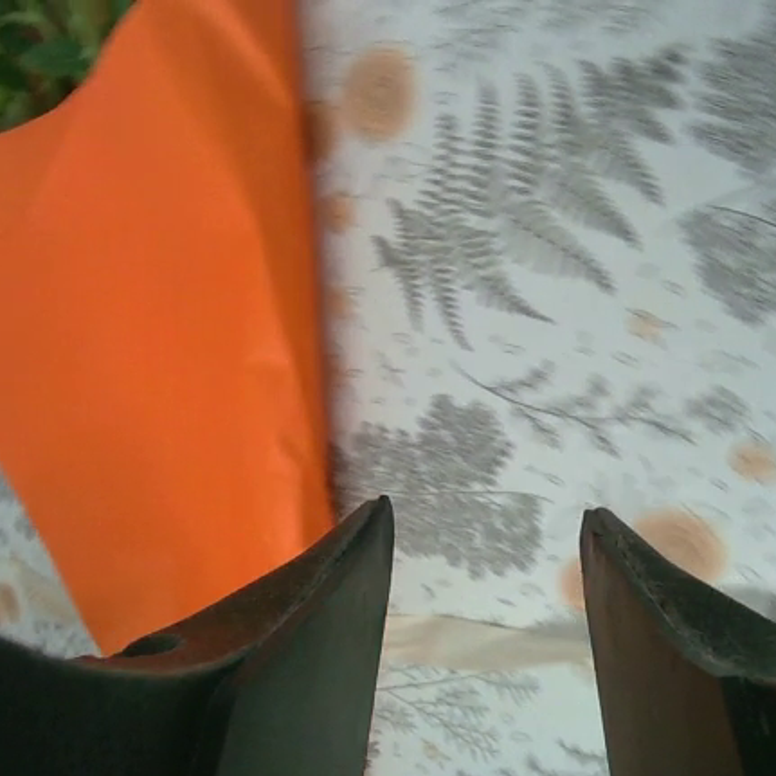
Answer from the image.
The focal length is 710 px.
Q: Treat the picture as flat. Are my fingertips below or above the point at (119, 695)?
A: Above.
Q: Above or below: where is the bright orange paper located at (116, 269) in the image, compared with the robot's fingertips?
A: Above.
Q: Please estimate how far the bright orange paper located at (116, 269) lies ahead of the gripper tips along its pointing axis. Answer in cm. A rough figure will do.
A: About 20 centimetres.
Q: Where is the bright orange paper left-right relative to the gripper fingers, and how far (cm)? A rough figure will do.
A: Left: 18 centimetres.
